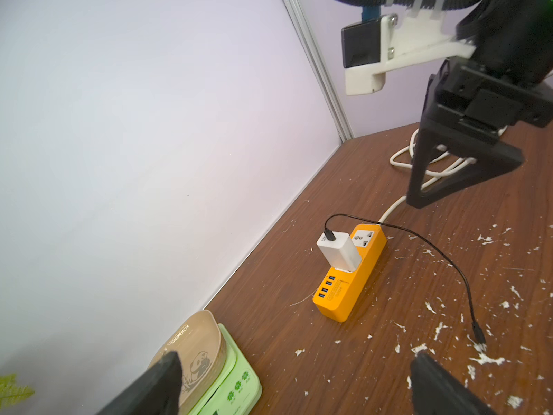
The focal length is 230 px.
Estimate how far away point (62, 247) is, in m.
0.419
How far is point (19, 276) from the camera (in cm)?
39.1
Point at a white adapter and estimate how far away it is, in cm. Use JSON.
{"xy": [340, 251], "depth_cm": 33.2}
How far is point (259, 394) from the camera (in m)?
0.319
